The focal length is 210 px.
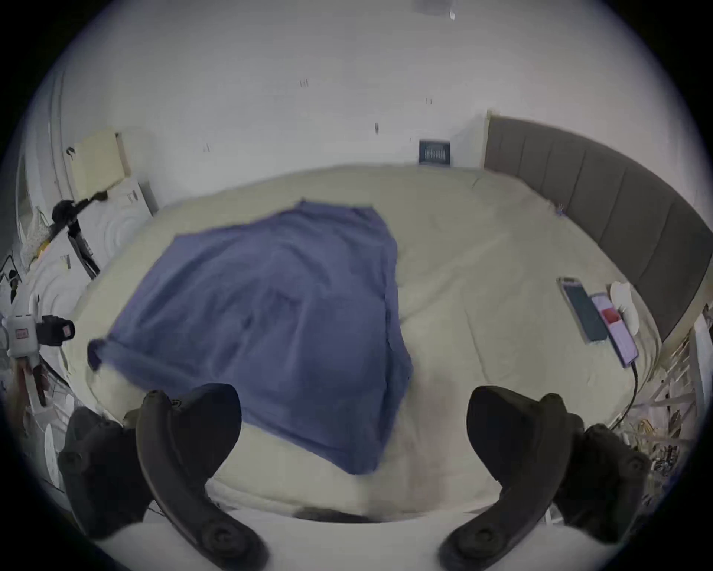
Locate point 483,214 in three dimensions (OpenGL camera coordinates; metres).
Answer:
(0.312, 0.176, -0.438)

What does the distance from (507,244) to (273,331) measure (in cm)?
44.8

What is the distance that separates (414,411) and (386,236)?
0.287 meters

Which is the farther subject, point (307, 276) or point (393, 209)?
point (393, 209)

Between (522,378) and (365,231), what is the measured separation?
340mm

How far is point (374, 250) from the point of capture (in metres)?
0.344

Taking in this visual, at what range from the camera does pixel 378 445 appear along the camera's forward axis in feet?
0.521

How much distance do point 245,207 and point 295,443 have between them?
0.689 m

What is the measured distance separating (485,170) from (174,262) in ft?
4.137

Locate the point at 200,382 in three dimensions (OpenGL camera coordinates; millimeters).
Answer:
(-197, -122, -201)

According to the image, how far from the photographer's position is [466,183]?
0.612m

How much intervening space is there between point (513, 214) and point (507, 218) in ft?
0.129

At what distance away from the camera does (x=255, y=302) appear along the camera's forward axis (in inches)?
11.26

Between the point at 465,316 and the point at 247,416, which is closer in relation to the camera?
the point at 247,416

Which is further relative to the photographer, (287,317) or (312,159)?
(312,159)

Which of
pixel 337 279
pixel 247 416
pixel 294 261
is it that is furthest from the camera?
pixel 294 261

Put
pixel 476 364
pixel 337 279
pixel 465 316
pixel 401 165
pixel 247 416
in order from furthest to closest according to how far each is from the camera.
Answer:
pixel 401 165
pixel 337 279
pixel 465 316
pixel 476 364
pixel 247 416

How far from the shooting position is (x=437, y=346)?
0.231 meters

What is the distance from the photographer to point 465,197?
51.2cm

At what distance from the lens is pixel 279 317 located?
26.6 cm

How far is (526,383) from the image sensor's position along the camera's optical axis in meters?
0.178

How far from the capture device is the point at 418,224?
42.2 centimetres

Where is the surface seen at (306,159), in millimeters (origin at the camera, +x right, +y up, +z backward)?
(-264, 661, -959)
